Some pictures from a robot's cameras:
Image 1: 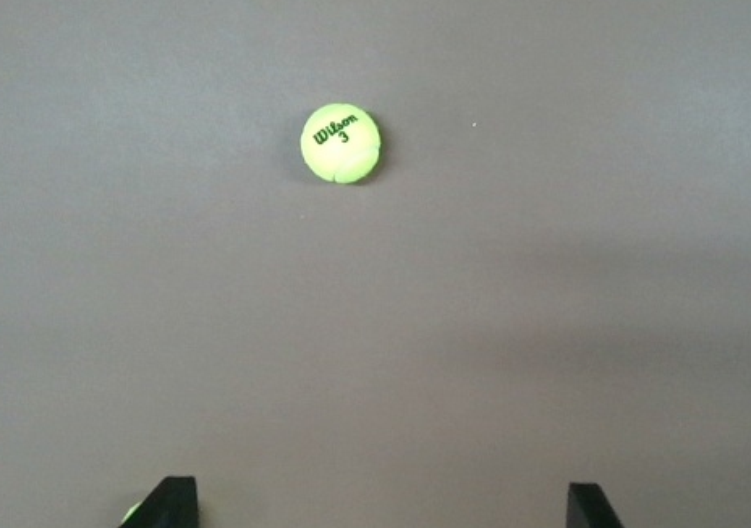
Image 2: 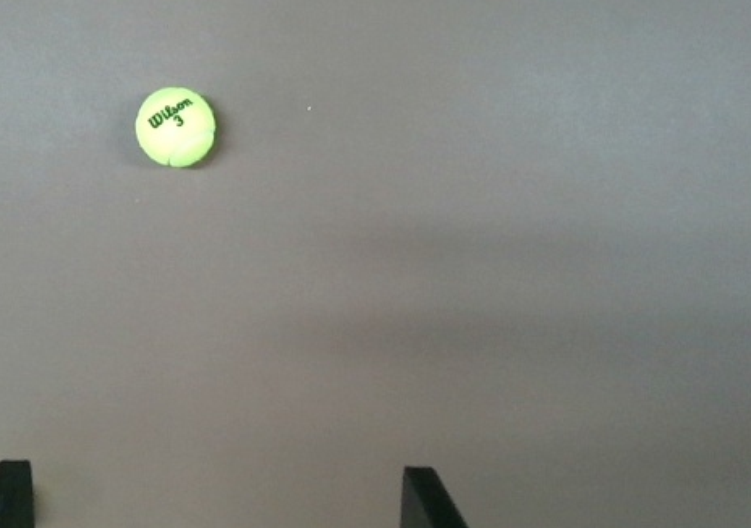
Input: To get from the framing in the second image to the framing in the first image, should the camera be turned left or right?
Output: left
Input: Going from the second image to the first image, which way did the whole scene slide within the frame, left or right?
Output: right
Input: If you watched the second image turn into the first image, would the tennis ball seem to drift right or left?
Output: right
